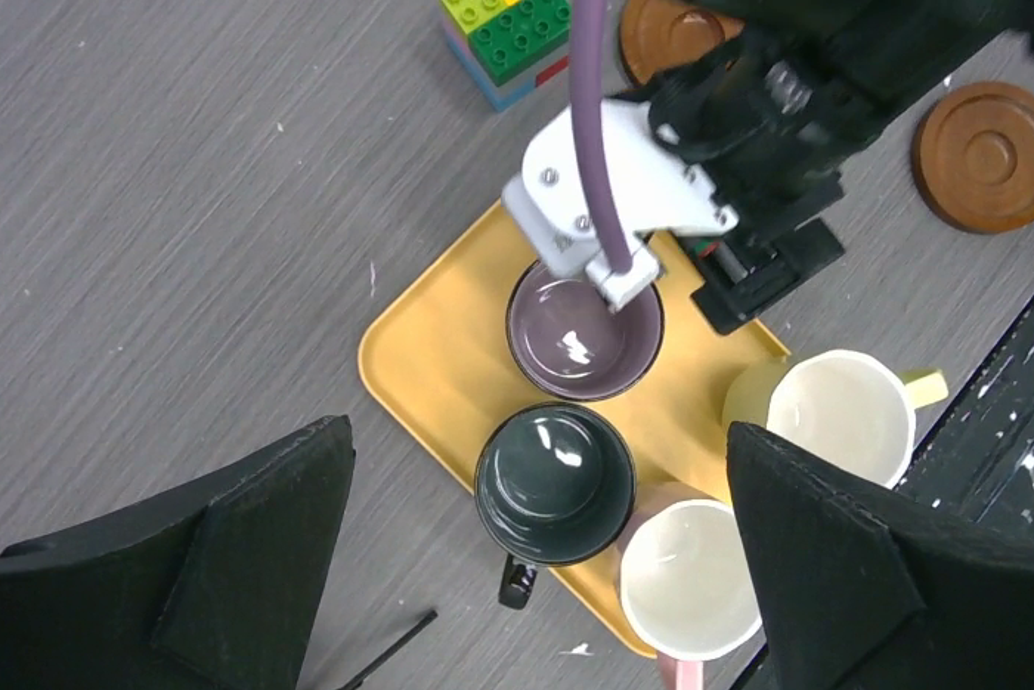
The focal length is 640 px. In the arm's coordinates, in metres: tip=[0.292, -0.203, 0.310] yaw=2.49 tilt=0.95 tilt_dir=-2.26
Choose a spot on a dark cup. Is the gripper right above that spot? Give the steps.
Dark cup: pixel (554, 477)
Going straight down, the gripper lands at: (525, 412)
Offset right in the picture ~ 0.021 m
Offset up in the picture ~ -0.046 m
Picture right, in the arm's axes = (cos(yaw), sin(yaw)) = (cos(2.49), sin(2.49)) = (-0.795, 0.606)
Picture up, in the arm's axes = (-sin(yaw), cos(yaw)) = (-0.606, -0.795)
Move = offset right * picture right + offset up * picture up = 0.021 * (-0.795, 0.606) + (-0.046) * (-0.606, -0.795) = (0.011, 0.049) m
Target = tip + move = (0.292, -0.203) + (0.011, 0.049) = (0.303, -0.154) m
Distance to move = sqrt(0.011**2 + 0.049**2) = 0.050 m
Lined up (within 0.02 m)? 0.050 >= 0.02, so no
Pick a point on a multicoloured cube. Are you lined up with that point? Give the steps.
Multicoloured cube: pixel (507, 30)
Going straight down, the gripper lands at: (525, 412)
Offset right in the picture ~ -0.011 m
Offset up in the picture ~ 0.234 m
Picture right, in the arm's axes = (cos(yaw), sin(yaw)) = (cos(2.49), sin(2.49)) = (-0.795, 0.606)
Picture up, in the arm's axes = (-sin(yaw), cos(yaw)) = (-0.606, -0.795)
Move = offset right * picture right + offset up * picture up = -0.011 * (-0.795, 0.606) + 0.234 * (-0.606, -0.795) = (-0.133, -0.193) m
Target = tip + move = (0.292, -0.203) + (-0.133, -0.193) = (0.159, -0.396) m
Distance to move = sqrt((-0.133)**2 + (-0.193)**2) = 0.234 m
Lined up (within 0.02 m)? 0.234 >= 0.02, so no
